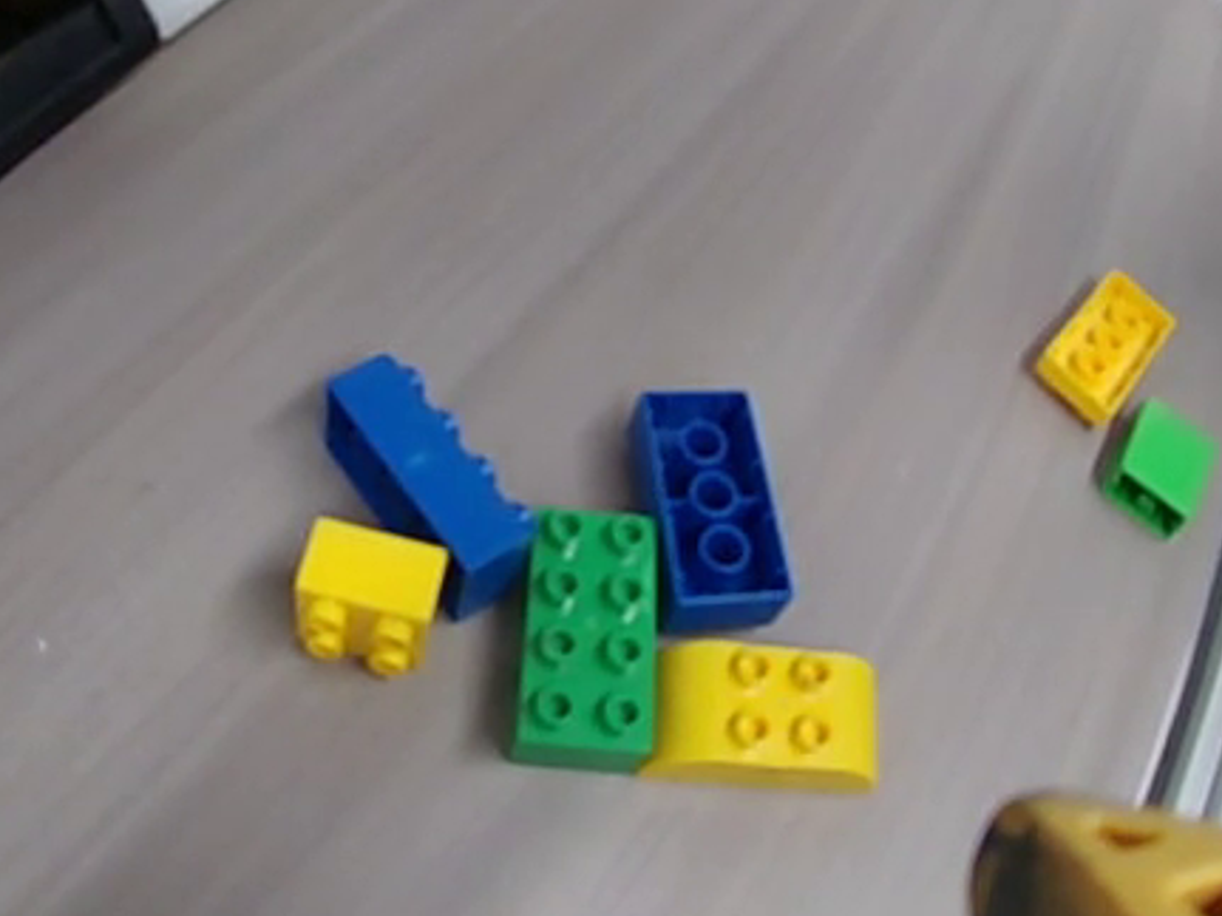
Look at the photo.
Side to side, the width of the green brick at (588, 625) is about 1.2 inches.
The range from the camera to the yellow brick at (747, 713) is 10.4 inches.
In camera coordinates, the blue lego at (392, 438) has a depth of 11.6 inches.
